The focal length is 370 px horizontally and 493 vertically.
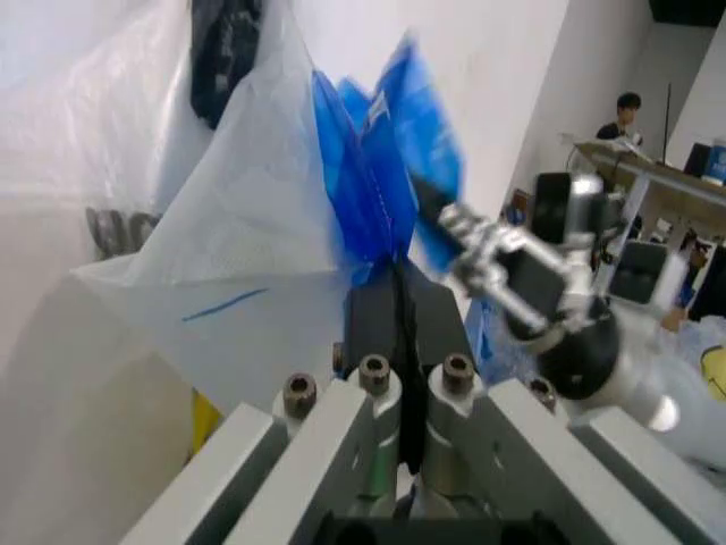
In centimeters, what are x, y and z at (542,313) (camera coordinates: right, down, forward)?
(12.2, 1.9, 24.7)

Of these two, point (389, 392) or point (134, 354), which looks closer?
point (389, 392)

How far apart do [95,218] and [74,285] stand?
0.029 metres

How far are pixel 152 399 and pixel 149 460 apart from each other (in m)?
0.030

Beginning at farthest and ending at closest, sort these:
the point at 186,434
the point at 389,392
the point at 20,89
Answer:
the point at 186,434 > the point at 20,89 > the point at 389,392

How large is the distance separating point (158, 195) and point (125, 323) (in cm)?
5.5

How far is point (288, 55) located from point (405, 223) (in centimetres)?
18.1

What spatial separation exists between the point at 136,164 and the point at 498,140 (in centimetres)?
48.4

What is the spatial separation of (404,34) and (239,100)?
0.634 feet

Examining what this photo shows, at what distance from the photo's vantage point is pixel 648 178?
4.649ft

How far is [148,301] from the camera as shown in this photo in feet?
0.663

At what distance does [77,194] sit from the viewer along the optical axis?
18.8 centimetres

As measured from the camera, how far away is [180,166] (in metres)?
0.212

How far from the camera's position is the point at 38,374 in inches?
7.61

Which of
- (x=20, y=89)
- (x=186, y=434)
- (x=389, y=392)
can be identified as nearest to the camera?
(x=389, y=392)

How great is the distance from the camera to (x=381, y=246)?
5.37 inches

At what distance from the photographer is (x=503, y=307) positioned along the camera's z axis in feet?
0.815

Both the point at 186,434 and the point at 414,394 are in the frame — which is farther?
the point at 186,434

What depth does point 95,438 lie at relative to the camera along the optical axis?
202 millimetres

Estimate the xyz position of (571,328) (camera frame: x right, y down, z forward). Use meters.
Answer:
(0.146, 0.027, 0.255)

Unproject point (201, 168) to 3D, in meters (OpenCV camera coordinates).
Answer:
(-0.097, -0.049, 0.222)

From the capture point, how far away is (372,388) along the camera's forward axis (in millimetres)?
80

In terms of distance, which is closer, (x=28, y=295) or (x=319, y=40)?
(x=28, y=295)
